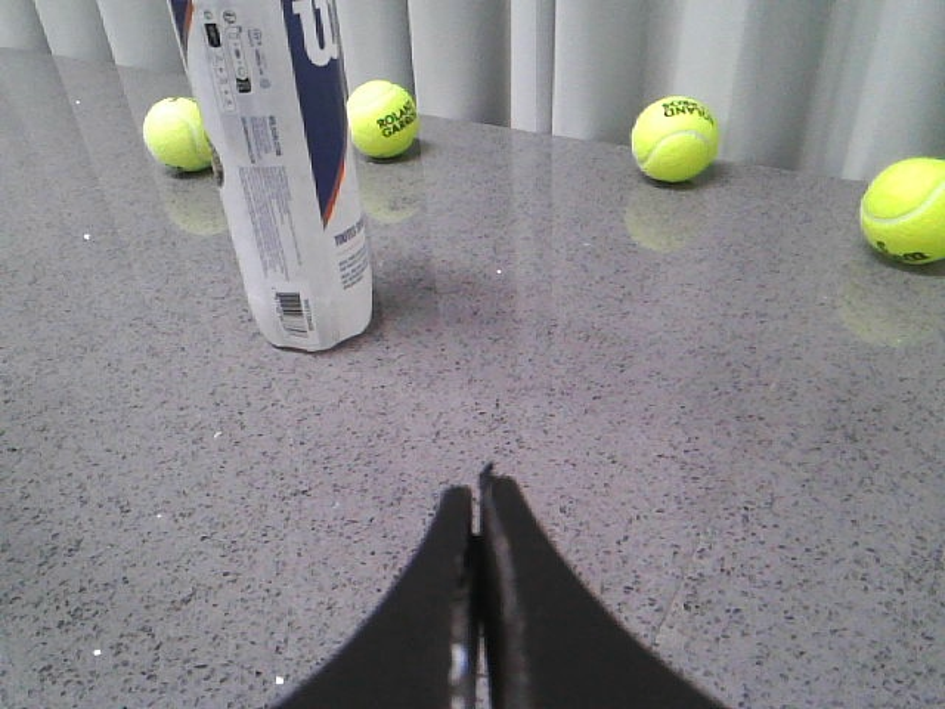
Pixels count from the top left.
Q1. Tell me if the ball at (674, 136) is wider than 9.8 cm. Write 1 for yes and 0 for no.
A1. 0

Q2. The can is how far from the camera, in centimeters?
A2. 32.7 cm.

